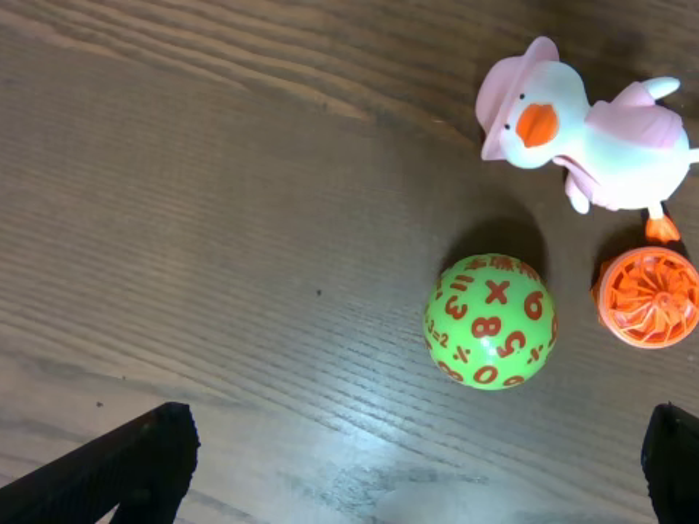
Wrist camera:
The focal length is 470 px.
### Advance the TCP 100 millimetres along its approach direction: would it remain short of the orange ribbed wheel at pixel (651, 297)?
yes

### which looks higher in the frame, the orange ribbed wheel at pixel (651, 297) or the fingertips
the orange ribbed wheel at pixel (651, 297)

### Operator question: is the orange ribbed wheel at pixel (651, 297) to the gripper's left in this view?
no

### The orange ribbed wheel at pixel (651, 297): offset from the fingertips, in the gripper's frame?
right 121 millimetres, down 48 millimetres, forward 134 millimetres

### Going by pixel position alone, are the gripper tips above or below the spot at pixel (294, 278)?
below

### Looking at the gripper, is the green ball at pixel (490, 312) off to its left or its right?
right

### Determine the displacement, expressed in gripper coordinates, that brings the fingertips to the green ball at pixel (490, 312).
right 35 millimetres, down 38 millimetres, forward 105 millimetres

